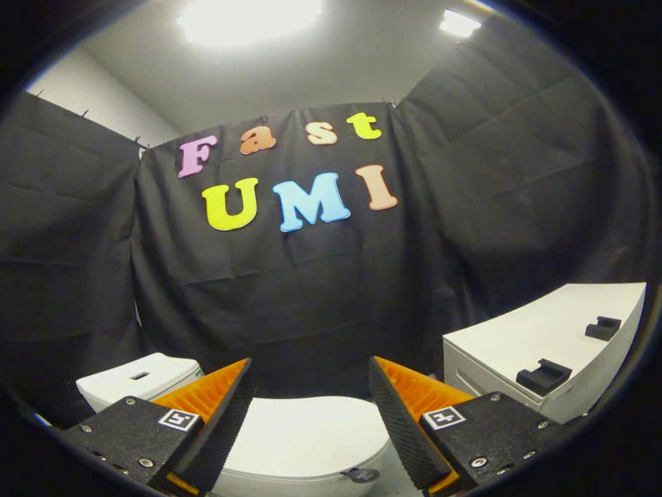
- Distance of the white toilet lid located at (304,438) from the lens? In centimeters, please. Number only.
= 35
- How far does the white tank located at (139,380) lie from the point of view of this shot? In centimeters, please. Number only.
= 34
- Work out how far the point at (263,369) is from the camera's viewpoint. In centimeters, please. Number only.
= 104
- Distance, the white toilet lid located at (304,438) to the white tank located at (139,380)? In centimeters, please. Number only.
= 41
